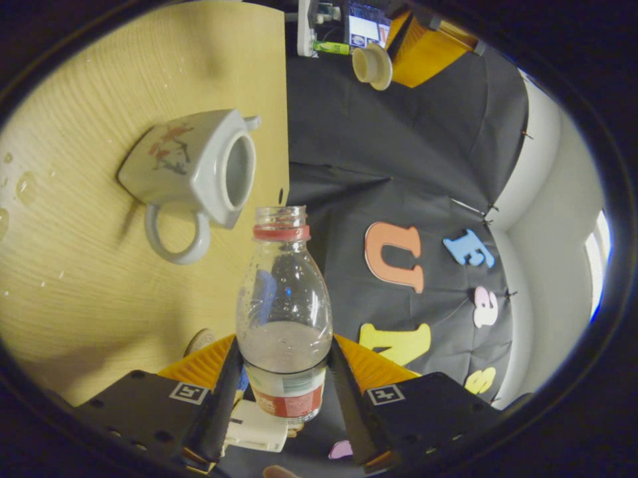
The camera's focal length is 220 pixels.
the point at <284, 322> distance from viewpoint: 3.9 inches.
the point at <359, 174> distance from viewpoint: 43.5 inches.
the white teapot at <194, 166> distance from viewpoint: 3.2 inches.
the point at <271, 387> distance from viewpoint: 3.9 inches.
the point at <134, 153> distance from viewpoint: 3.4 inches.
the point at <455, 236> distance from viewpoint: 42.6 inches.
